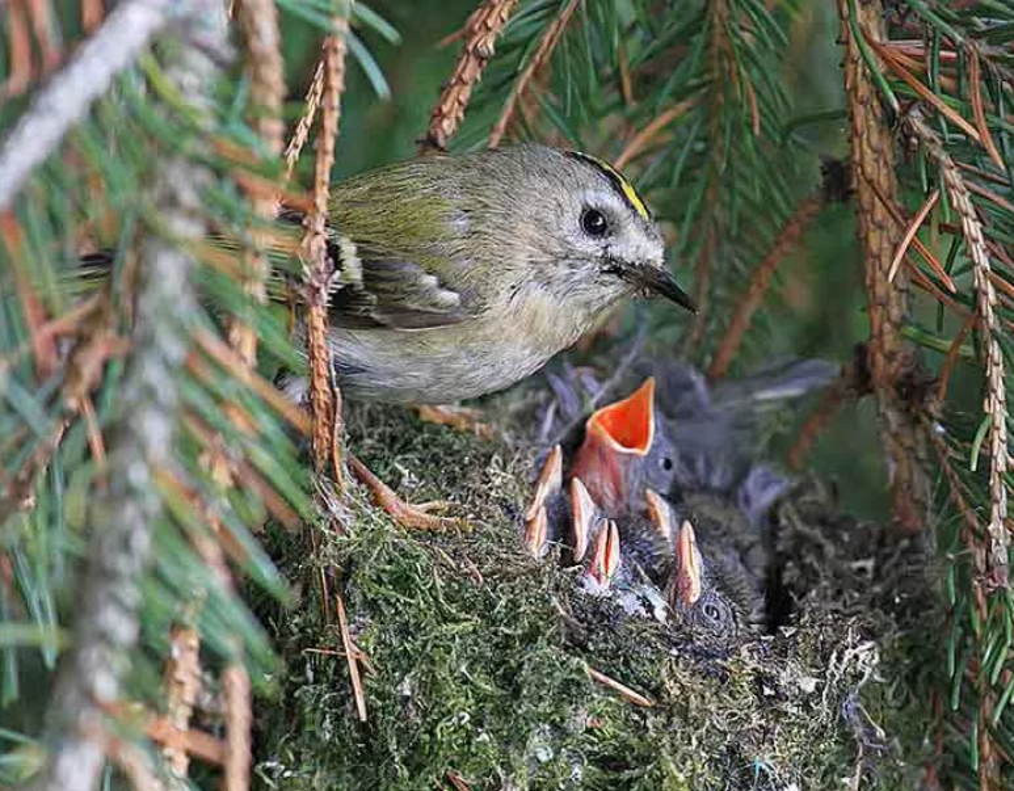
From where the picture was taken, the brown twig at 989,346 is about 26.5 centimetres away.
